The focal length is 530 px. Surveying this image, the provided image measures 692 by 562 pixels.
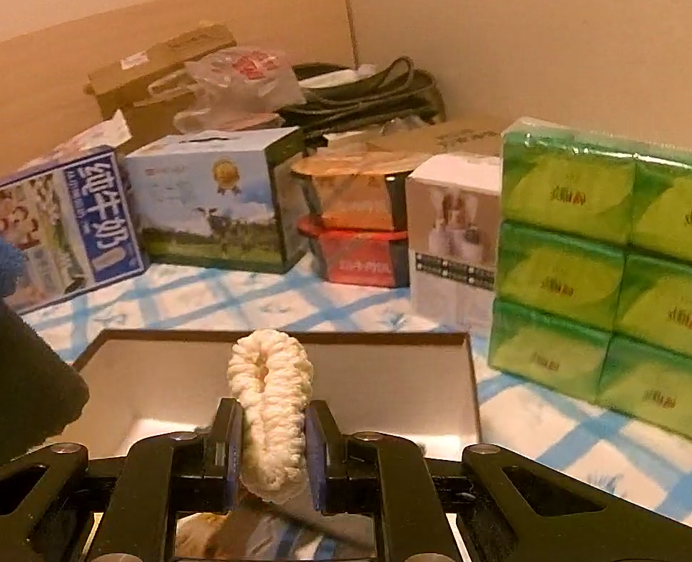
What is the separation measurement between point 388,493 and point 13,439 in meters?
0.204

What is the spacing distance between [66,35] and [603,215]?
148.2 cm

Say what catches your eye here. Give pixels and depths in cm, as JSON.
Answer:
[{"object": "cream scrunchie", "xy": [270, 404], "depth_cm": 13.4}]

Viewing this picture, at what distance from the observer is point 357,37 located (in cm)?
172.0

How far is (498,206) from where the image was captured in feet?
1.750

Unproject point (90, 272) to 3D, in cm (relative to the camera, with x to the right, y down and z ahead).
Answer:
(-42.6, -1.4, 82.1)

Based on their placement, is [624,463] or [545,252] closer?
[624,463]

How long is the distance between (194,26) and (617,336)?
58.35 inches

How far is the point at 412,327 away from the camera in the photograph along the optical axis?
0.651m

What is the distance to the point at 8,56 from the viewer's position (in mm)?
1216

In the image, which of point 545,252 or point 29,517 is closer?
point 29,517

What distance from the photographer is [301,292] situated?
76.4cm

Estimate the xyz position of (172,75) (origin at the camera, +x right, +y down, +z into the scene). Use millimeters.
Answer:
(-436, -534, 1255)

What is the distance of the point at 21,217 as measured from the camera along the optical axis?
729mm

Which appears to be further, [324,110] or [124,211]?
[324,110]

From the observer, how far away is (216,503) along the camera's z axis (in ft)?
0.292

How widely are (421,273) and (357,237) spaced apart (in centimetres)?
12.3

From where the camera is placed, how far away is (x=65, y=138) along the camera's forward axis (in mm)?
1365
